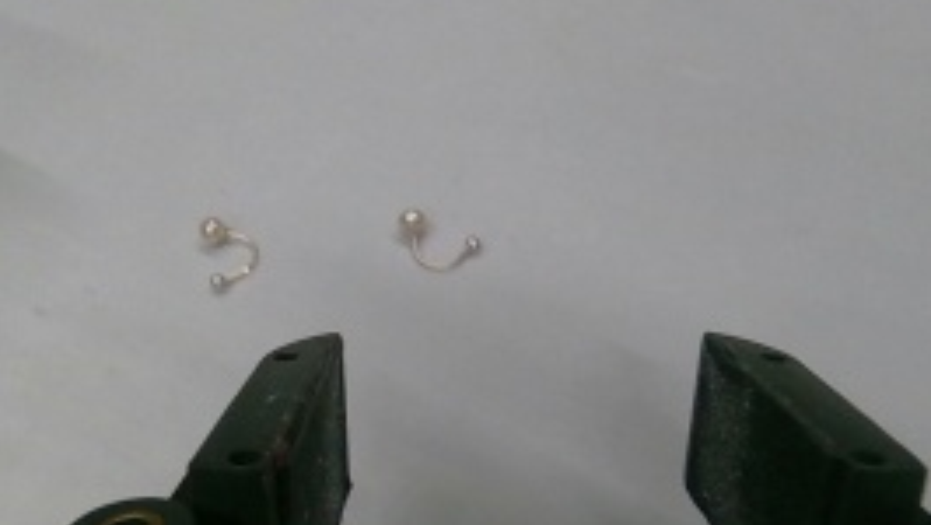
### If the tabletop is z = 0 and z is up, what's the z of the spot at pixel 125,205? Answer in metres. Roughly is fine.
It's 0.00 meters up.

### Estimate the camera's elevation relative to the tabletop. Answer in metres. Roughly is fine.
It's 0.12 meters up.

